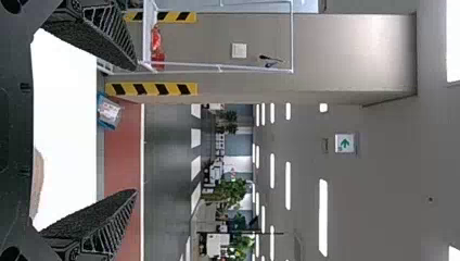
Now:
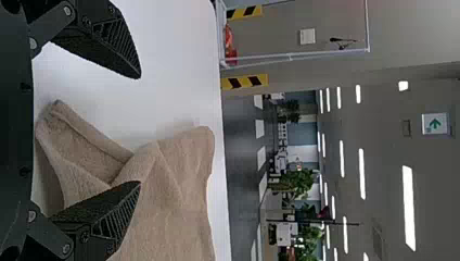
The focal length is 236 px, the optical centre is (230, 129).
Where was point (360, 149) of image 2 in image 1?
[287, 162]
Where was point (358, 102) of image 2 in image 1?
[288, 119]
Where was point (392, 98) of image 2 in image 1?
[314, 118]
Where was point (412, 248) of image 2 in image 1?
[324, 254]
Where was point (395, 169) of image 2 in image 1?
[314, 181]
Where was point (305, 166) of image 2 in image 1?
[239, 177]
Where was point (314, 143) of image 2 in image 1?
[249, 154]
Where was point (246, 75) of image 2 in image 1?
[175, 82]
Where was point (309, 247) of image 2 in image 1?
[239, 257]
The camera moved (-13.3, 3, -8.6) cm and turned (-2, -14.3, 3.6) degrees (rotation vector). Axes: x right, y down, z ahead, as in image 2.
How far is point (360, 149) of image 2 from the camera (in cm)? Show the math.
In image 1: (287, 162)
Lens distortion: small
Without the rotation = (287, 162) rotated by (2, 14.3, -3.6) degrees = (356, 151)
Shift in x = 356 - 360 = -4 px, too small to triangulate
Estimated depth ~ 593.0 cm
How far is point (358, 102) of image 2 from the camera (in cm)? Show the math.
In image 1: (288, 119)
Lens distortion: small
Without the rotation = (288, 119) rotated by (2, 14.3, -3.6) degrees = (355, 103)
Shift in x = 355 - 358 = -3 px, too small to triangulate
Estimated depth ~ 592.4 cm
